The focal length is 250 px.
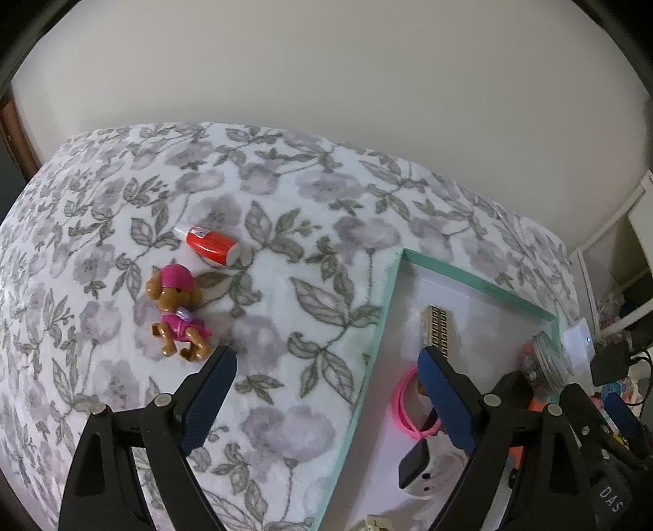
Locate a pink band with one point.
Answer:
[408, 404]

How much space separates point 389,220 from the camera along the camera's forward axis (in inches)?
10.44

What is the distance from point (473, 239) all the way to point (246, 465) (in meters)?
0.336

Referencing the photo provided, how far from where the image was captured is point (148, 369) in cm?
16.4

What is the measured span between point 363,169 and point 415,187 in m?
0.072

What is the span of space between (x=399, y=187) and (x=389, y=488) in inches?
12.78

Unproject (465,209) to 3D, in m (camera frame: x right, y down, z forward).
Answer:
(0.194, -0.098, 0.298)

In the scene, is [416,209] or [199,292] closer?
[199,292]

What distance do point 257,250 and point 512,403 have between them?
10.88 inches

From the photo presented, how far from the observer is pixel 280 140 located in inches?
12.32

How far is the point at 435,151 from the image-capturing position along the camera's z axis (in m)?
0.313

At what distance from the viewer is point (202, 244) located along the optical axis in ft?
0.672

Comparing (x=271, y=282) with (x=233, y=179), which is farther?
(x=233, y=179)

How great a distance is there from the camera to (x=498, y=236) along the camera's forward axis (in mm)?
286

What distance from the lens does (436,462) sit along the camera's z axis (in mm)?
118

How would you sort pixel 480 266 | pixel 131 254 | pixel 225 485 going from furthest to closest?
pixel 480 266 > pixel 131 254 > pixel 225 485

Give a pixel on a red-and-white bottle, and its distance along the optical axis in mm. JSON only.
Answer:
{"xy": [212, 245], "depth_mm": 204}

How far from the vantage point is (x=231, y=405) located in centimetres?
16.5

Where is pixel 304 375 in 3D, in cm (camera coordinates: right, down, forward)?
(-1.6, 7.3, 18.4)
